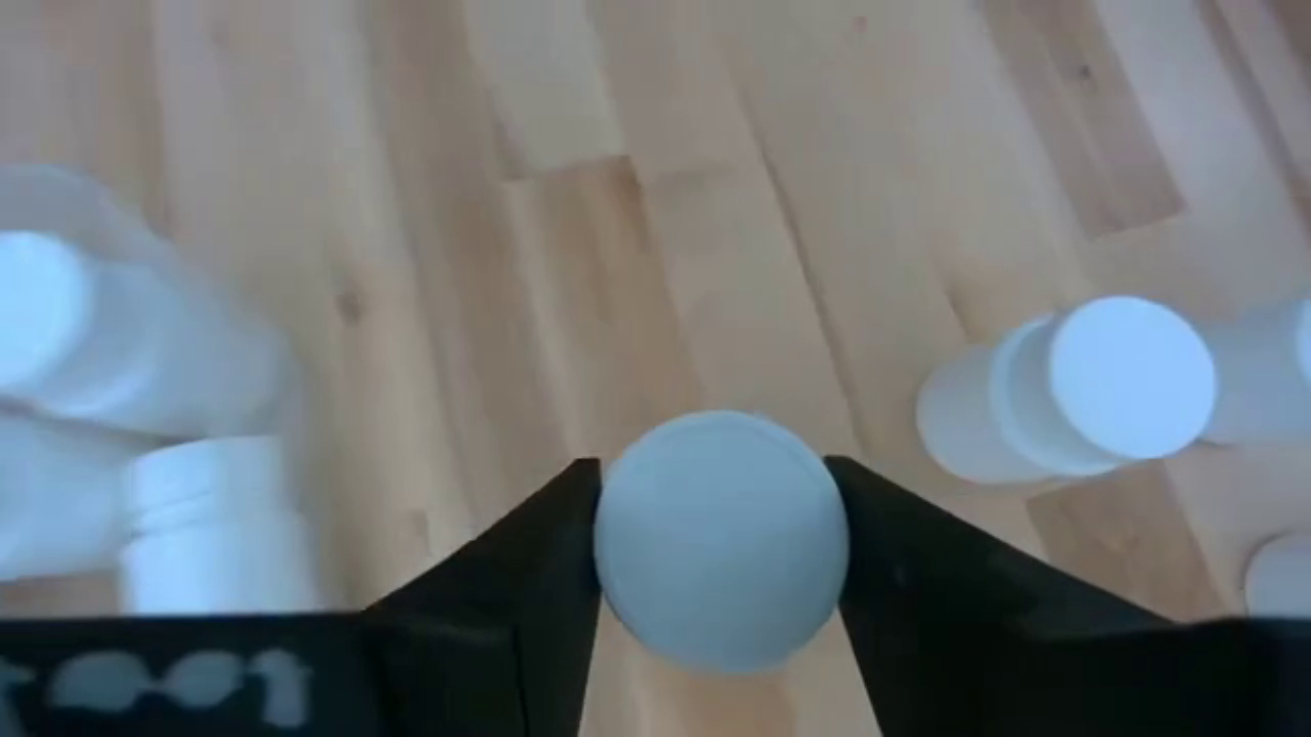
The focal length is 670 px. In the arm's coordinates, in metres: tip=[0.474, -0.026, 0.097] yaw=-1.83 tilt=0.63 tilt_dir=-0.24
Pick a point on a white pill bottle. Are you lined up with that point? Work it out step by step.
White pill bottle: pixel (722, 537)
Going straight down, the gripper lands at: (721, 490)
Error right in the picture ≈ -0.001 m
Error up in the picture ≈ -0.009 m
Picture right, in the arm's axes = (cos(yaw), sin(yaw)) = (cos(-1.83), sin(-1.83)) = (-0.256, -0.967)
Picture up, in the arm's axes = (-sin(yaw), cos(yaw)) = (0.967, -0.256)
Move = error right × picture right + error up × picture up = -0.001 × (-0.256, -0.967) + (-0.009) × (0.967, -0.256) = (-0.008, 0.003) m
Goal = tip + move = (0.474, -0.026) + (-0.008, 0.003) = (0.466, -0.023) m
Distance to move = √((-0.008)² + 0.003²) = 0.009 m
Lined up (within 0.02 m)? 0.009 < 0.02, so yes
